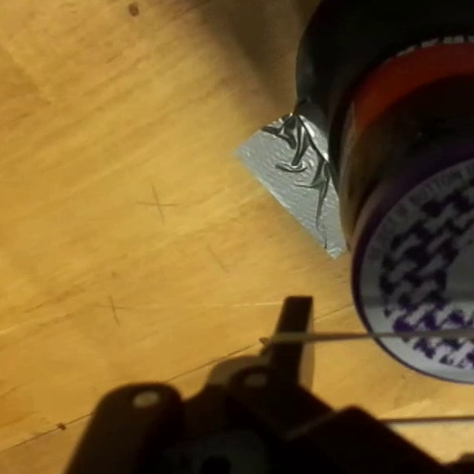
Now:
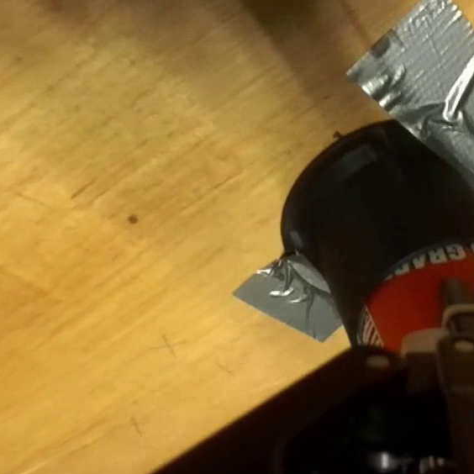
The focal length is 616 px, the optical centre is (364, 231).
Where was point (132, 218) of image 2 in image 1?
[133, 9]
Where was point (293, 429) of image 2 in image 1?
on the gripper
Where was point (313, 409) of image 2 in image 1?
on the gripper
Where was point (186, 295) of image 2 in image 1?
[183, 137]
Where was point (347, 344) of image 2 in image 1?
hidden
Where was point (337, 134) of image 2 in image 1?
out of view
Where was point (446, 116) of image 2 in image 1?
out of view
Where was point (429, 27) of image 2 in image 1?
out of view
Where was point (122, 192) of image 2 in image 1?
out of view
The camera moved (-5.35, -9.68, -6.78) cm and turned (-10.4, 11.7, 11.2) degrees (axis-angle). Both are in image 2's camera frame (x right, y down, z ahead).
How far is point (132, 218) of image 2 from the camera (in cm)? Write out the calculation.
Same point in image 1: (133, 9)
Lens distortion: small
Without the rotation = (133, 9) rotated by (10.4, -11.7, -11.2) degrees = (-115, -89)
Shift in y = -89 − 218 = -307 px
Pixels from centre = -89 − 231 = -320 px
Depth = (focal length × move down − pixels from centre × move ahead) ÷ shift = (616 × (-9.68) − (-320) × (-6.78)) ÷ (-307) = (-5962.88 − 2169.6) ÷ (-307) = -8132.48 ÷ (-307) = 26.5 cm
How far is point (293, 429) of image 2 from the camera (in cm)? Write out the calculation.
Same point in image 1: it moves with the camera, so can't triangulate
Estimated depth ≈ 9.8 cm
